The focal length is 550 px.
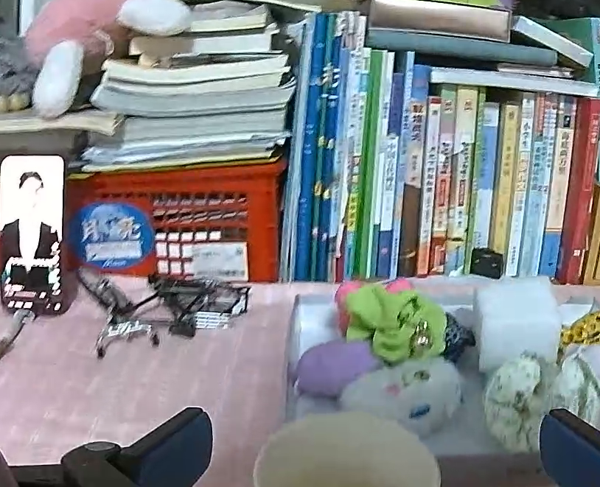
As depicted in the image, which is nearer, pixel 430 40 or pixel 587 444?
pixel 587 444

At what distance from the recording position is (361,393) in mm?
348

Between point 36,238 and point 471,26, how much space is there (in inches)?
20.46

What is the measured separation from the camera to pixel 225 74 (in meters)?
0.52

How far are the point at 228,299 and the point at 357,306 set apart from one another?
0.677ft

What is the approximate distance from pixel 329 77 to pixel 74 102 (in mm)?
263

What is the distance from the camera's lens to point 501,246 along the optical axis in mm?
648

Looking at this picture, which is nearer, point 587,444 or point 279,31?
point 587,444

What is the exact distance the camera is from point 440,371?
14.21 inches

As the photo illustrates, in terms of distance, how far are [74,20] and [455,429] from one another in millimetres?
525

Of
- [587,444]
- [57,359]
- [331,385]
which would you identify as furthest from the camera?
[57,359]

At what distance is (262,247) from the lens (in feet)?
1.91

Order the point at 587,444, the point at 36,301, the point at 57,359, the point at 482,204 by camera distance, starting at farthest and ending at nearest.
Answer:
the point at 482,204, the point at 36,301, the point at 57,359, the point at 587,444

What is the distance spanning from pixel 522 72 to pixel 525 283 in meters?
0.30

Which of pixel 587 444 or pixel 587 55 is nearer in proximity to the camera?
pixel 587 444

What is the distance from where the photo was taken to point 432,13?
567mm

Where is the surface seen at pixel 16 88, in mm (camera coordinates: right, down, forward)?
(-328, -179, 553)

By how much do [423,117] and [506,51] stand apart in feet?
0.40

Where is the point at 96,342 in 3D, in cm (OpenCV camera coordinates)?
(-18.2, 8.4, 46.0)

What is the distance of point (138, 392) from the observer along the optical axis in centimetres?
40.9

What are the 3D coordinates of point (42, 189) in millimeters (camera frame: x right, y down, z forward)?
(-264, -57, 517)

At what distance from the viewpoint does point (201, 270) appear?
594 millimetres

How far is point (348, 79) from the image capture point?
1.810ft
